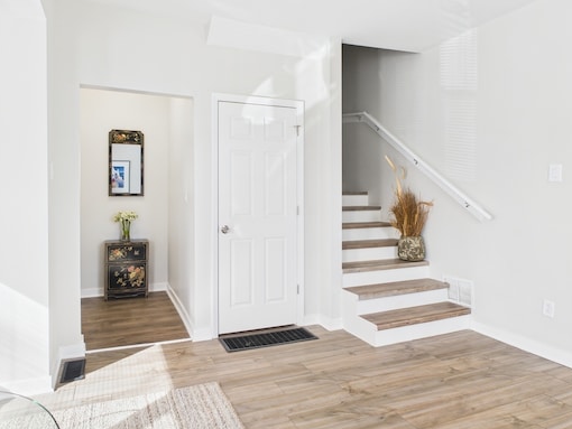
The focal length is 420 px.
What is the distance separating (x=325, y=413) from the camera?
2371mm

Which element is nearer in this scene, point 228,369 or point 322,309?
point 228,369

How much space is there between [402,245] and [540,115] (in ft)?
5.41

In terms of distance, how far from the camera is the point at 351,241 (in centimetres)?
440

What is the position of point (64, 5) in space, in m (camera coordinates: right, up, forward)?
(-1.59, 1.50, 2.83)

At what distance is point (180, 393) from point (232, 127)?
2045mm

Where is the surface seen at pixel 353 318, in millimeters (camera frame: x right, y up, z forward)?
(571, -883, 3627)

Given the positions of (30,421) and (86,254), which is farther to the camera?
(86,254)

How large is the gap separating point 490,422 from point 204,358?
183cm

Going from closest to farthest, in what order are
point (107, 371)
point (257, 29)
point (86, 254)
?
1. point (107, 371)
2. point (257, 29)
3. point (86, 254)

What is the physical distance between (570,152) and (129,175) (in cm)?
436

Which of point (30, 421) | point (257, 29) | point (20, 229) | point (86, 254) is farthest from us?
point (86, 254)

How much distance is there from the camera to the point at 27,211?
94.4 inches

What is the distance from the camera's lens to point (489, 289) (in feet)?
11.8

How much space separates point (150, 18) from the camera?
311 cm

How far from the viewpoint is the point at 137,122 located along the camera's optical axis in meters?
4.98

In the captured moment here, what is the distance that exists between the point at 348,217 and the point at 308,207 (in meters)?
0.99

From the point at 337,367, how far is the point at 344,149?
314cm

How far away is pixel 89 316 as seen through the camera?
13.2 ft

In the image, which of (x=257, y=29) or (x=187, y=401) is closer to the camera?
(x=187, y=401)

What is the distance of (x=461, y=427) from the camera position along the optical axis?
2.26m

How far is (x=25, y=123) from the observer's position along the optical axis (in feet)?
7.78

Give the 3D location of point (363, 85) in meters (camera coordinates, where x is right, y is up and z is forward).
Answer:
(0.93, 1.56, 5.03)
